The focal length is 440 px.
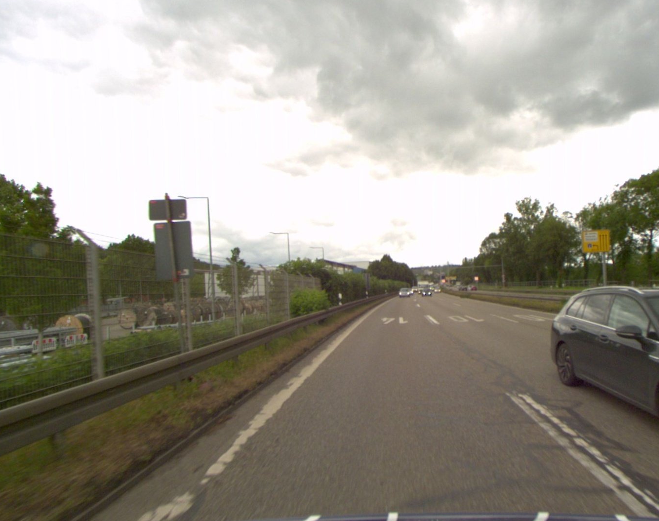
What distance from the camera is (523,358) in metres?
9.06

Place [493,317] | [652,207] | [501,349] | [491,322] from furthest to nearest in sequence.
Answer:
[652,207]
[493,317]
[491,322]
[501,349]

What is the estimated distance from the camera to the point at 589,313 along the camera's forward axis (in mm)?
5566

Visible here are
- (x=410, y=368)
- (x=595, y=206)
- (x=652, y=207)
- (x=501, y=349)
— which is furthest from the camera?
(x=595, y=206)

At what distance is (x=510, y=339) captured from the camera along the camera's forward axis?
12.2 meters

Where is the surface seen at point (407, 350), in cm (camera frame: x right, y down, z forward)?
(203, 231, 1097)

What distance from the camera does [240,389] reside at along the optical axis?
6935 mm

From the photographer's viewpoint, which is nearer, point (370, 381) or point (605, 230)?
point (370, 381)

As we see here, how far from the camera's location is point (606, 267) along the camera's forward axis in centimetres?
6478

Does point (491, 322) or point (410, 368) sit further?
point (491, 322)

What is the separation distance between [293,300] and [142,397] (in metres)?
11.4

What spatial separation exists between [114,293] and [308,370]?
13.4ft

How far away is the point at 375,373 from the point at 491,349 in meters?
3.84

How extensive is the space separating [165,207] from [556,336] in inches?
248

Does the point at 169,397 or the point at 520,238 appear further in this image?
the point at 520,238

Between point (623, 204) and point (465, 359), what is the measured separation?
53.4 metres

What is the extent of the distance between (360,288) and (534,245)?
141ft

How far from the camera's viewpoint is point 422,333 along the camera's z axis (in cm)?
1476

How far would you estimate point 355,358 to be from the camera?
10.4 meters

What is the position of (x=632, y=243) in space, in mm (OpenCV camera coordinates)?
(39821, -2187, 53229)

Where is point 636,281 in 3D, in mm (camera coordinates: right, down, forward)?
(38991, 2670, 51162)

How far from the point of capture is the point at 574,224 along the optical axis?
240 feet

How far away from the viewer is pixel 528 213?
7383 centimetres
